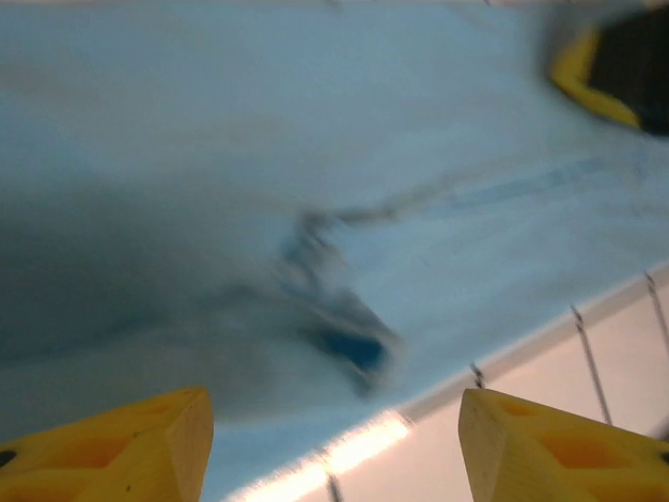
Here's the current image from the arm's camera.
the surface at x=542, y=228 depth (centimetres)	27.6
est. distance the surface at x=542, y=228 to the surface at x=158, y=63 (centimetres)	24.0
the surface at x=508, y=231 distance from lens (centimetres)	26.0
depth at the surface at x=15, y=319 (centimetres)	14.0
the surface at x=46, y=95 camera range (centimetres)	15.6
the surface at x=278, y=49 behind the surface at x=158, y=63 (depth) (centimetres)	2.8
